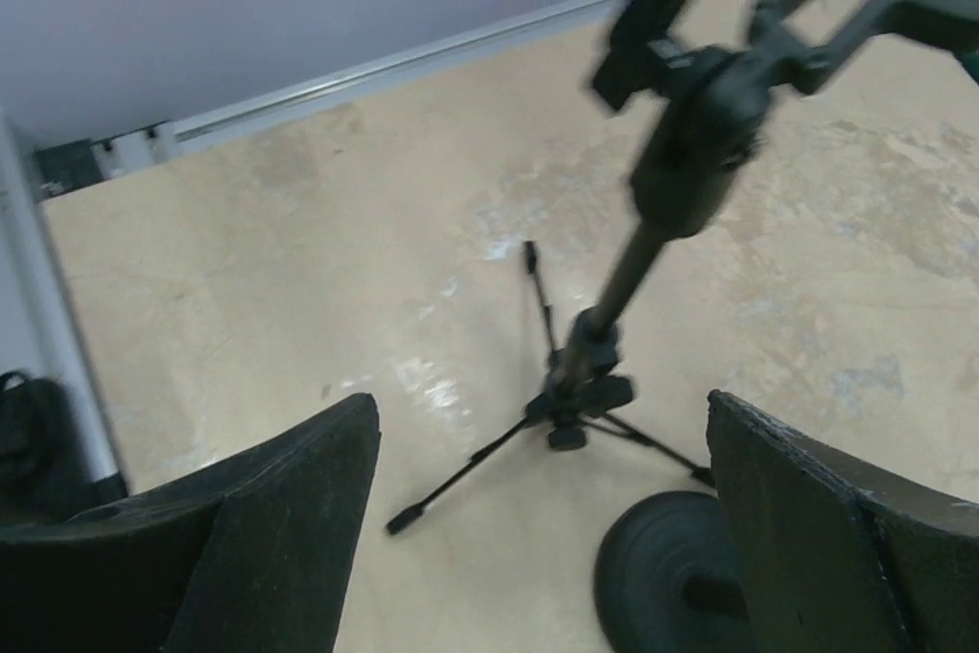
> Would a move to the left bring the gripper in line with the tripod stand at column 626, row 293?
no
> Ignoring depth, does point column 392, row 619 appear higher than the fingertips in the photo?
no
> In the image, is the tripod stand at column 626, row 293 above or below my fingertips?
above
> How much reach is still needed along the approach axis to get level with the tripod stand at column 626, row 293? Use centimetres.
5.2 cm
